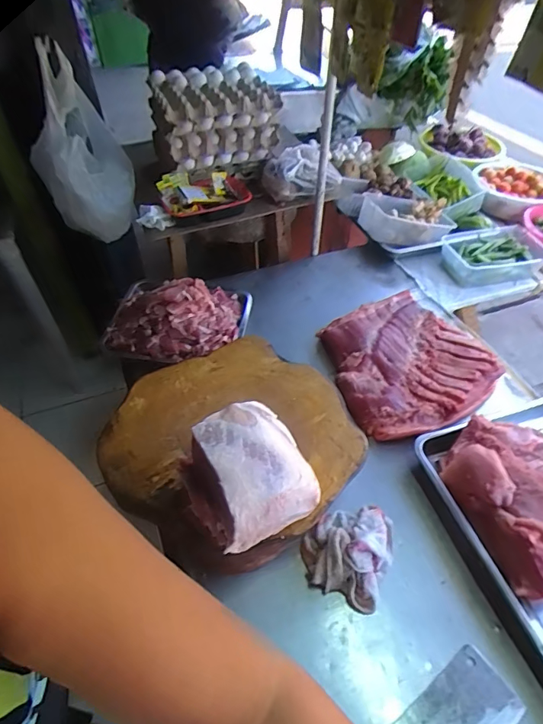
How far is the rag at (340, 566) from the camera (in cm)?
70.2
